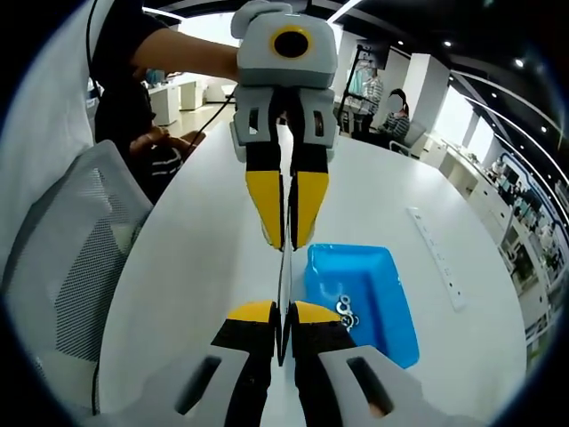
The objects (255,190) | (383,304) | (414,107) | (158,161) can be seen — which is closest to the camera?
(255,190)

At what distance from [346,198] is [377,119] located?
3325mm

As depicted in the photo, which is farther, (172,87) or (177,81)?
(177,81)

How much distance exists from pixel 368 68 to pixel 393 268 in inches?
76.58

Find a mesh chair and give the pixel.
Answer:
(79, 259)

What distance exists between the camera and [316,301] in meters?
0.183

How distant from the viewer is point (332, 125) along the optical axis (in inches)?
4.98

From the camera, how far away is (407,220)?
0.385 m

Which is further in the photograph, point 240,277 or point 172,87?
point 172,87

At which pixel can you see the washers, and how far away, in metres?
(344, 312), 0.208 metres

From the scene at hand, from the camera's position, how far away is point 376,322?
203 mm

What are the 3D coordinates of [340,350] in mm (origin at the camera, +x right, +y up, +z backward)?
(21, -51, -56)

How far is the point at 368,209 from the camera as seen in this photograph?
0.382 m

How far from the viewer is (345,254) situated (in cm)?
23.3

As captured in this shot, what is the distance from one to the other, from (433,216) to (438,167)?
8.849ft

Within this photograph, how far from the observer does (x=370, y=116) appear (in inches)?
76.54

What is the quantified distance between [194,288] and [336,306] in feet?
0.596

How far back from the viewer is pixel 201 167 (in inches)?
15.50

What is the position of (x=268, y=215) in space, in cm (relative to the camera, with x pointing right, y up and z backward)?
(-1.0, 0.1, -11.0)
